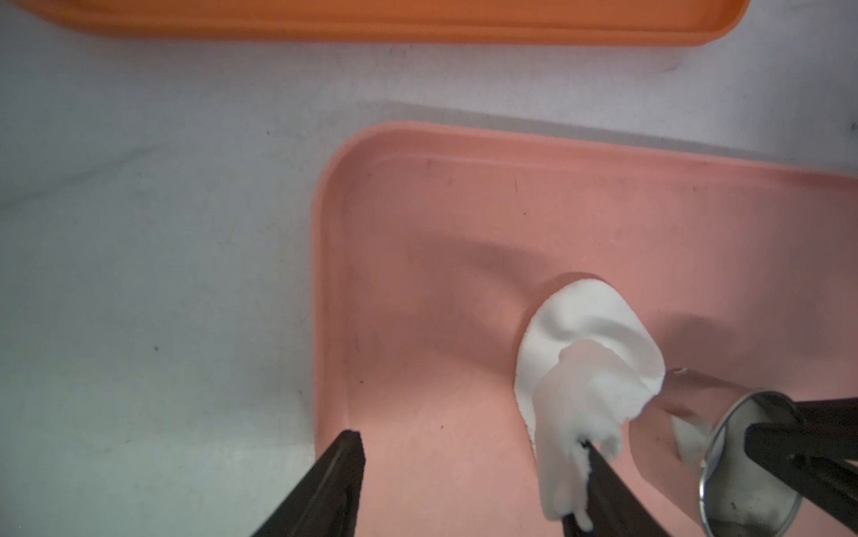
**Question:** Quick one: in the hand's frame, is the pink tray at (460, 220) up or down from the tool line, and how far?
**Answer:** up 0.048 m

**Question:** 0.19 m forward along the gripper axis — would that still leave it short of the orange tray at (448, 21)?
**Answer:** no

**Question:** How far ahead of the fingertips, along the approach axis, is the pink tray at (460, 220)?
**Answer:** 0.059 m

